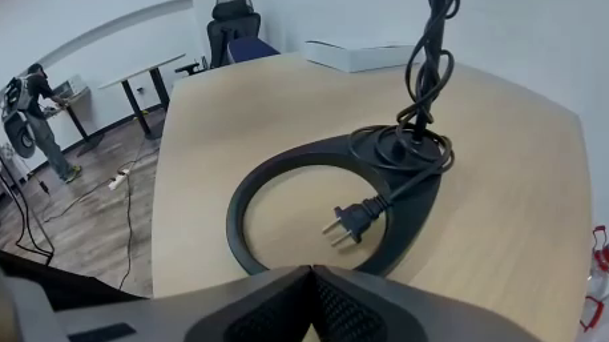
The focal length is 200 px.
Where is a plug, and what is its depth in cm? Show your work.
Position in the image: (355, 217)
Opposite edges: (340, 208), (366, 228)
Size in pixels = √((366 - 340)² + (228 - 208)²) = 33 px
Actual size ≈ 2.3 cm
Depth = focal length × actual size / size in pixels = 200 × 2.3 / 33 = 13.9 cm
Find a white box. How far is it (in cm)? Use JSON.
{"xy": [343, 57], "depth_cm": 47.4}
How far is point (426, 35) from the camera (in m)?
0.122
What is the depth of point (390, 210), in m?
0.145
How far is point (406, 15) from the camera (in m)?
0.766
